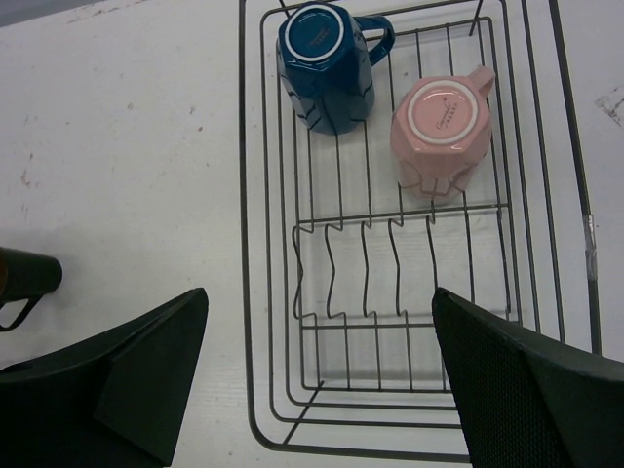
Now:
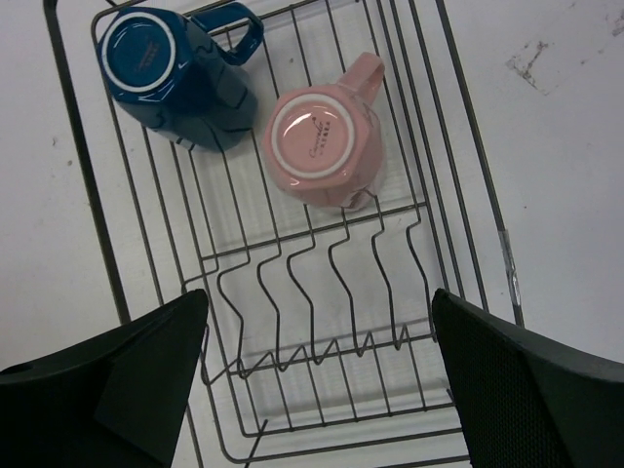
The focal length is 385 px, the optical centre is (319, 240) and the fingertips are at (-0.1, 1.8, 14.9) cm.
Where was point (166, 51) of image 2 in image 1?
[334, 35]
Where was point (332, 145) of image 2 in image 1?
[456, 121]
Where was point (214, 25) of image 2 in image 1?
[365, 27]
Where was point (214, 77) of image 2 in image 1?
[359, 64]
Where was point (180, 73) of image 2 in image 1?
[341, 53]
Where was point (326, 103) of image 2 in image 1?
[457, 89]
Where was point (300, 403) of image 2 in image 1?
[358, 370]
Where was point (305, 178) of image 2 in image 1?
[430, 143]
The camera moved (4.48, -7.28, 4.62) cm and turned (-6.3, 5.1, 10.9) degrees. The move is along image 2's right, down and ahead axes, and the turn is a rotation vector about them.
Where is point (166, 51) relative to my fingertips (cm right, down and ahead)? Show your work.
Match in image 1: (334, 35)
Lens distortion: small
Corrected for the turn = (334, 35) rotated by (6.3, -5.1, -10.9) degrees = (254, -20)
Parallax in x = 254 - 166 = 88 px
Pixels from centre = 254 - 319 = -65 px
Depth = (focal length × move right - pixels from centre × move ahead) / parallax = (385 × 4.48 - (-65) × 4.62) / 88 = (1724.8 - (-300.3)) / 88 = 2025.1 / 88 = 23.0 cm
Right of the camera ≈ -9.3 cm
Down from the camera ≈ -11.4 cm
Offset = (right, down, depth) - fingertips = (-9.3, -11.4, 23.0) - (-0.1, 1.8, 14.9) = (-9.2, -13.2, 8.1) cm
Between the fingers? no
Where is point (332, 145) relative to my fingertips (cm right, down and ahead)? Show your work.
Match in image 1: (456, 121)
Lens distortion: small
Corrected for the turn = (456, 121) rotated by (6.3, -5.1, -10.9) degrees = (395, 55)
Parallax in y = 55 - 145 = -90 px
Pixels from centre = 55 - 240 = -185 px
Depth = (focal length × move down - pixels from centre × move ahead) / parallax = (385 × (-7.28) - (-185) × 4.62) / (-90) = (-2802.8 - (-854.7)) / (-90) = -1948.1 / (-90) = 21.6 cm
Right of the camera = (x - centre x) × depth / focal length = (332 - 319) × 21.6 / 385 = 0.7 cm
Down from the camera = (y - centre y) × depth / focal length = (145 - 240) × 21.6 / 385 = -5.3 cm
Offset = (right, down, depth) - fingertips = (0.7, -5.3, 21.6) - (-0.1, 1.8, 14.9) = (0.8, -7.1, 6.7) cm
Between the fingers? no
